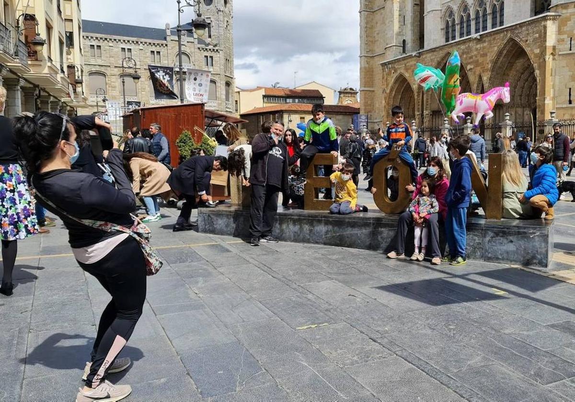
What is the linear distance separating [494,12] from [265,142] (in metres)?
34.4

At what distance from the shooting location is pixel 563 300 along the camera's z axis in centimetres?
466

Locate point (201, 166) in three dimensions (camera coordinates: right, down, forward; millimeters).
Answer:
(-1479, -594, 8461)

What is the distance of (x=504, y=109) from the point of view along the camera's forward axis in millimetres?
33031

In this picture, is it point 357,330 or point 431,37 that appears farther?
point 431,37

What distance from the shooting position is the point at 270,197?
7676 millimetres

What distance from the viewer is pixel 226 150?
34.2ft

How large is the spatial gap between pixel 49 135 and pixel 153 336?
1.93 m

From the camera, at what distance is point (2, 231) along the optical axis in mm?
4852

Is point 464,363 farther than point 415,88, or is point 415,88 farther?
point 415,88

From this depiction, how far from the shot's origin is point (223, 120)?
23438 millimetres

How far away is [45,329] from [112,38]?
74.1 meters

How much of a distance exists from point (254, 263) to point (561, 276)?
11.6ft

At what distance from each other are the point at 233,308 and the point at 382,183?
340 centimetres

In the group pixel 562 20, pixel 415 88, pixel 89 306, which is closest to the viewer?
pixel 89 306

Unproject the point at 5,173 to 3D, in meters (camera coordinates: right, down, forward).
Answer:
(-2.81, -0.27, 4.91)

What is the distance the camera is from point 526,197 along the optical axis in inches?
247

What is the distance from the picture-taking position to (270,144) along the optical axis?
7523mm

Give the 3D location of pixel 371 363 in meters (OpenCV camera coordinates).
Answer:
(0.57, 1.12, 3.39)

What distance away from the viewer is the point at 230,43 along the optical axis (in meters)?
78.6

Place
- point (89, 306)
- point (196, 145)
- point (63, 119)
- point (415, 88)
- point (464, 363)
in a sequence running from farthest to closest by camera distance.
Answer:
point (415, 88)
point (196, 145)
point (89, 306)
point (464, 363)
point (63, 119)

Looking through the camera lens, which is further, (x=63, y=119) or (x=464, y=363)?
(x=464, y=363)

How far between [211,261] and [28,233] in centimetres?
217
